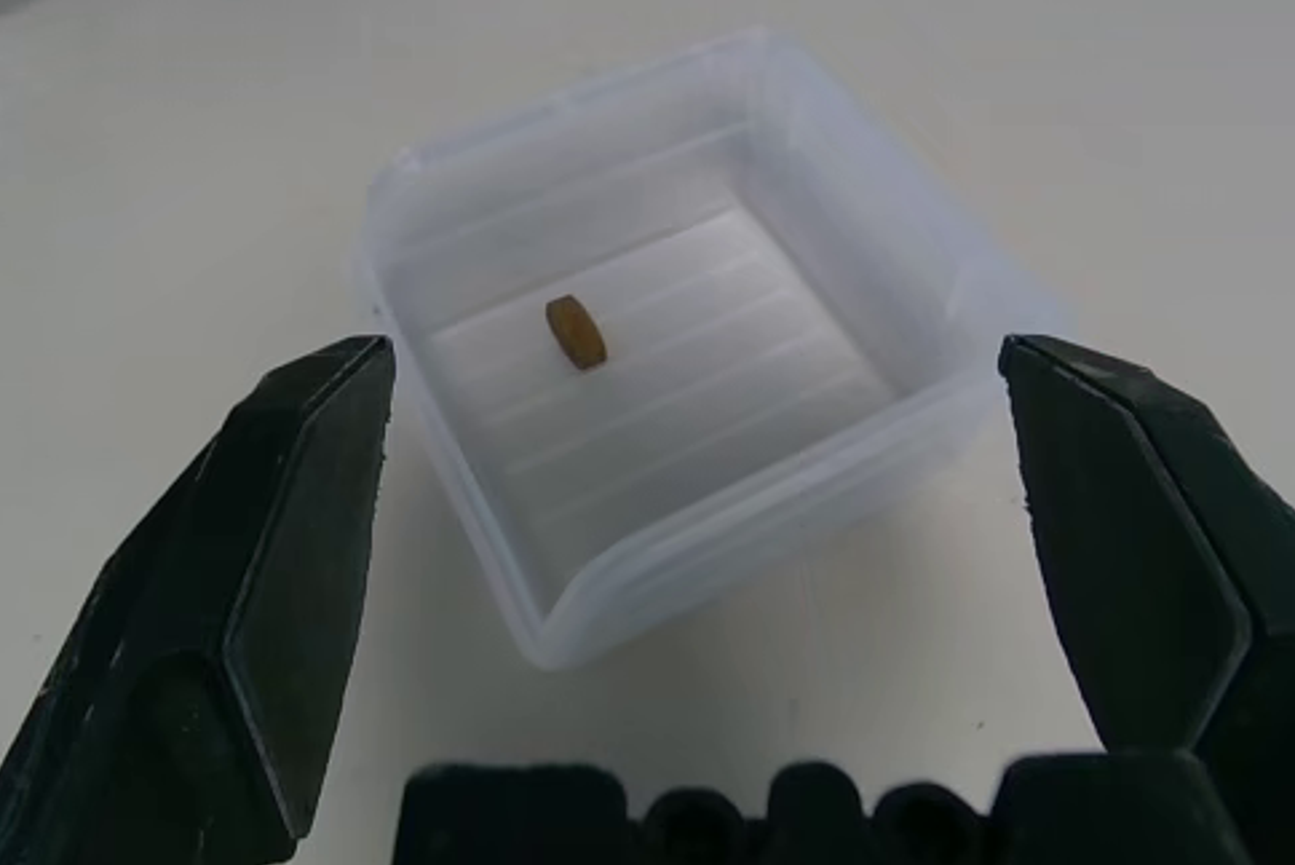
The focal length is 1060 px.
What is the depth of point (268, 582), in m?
0.086
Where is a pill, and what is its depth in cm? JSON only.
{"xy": [576, 333], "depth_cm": 21.4}
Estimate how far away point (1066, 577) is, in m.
0.106
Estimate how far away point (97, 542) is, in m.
0.192
